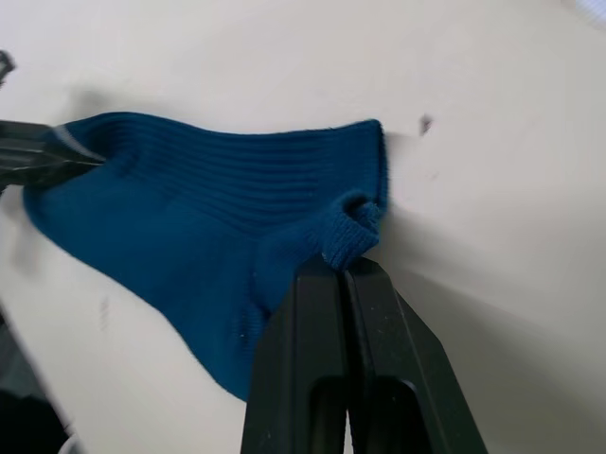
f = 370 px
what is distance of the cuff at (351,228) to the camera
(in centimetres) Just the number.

9.3

